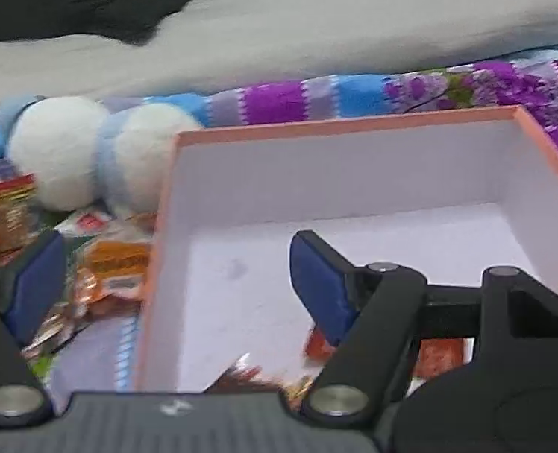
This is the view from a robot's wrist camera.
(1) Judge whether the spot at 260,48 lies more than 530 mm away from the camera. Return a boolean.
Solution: True
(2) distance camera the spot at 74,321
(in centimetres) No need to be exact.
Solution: Approx. 46 cm
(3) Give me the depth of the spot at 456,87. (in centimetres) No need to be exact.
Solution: Approx. 65 cm
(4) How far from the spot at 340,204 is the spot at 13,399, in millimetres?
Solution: Approx. 502 mm
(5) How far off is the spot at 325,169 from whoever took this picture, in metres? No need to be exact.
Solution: Approx. 0.52 m
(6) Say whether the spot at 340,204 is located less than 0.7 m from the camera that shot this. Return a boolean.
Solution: True
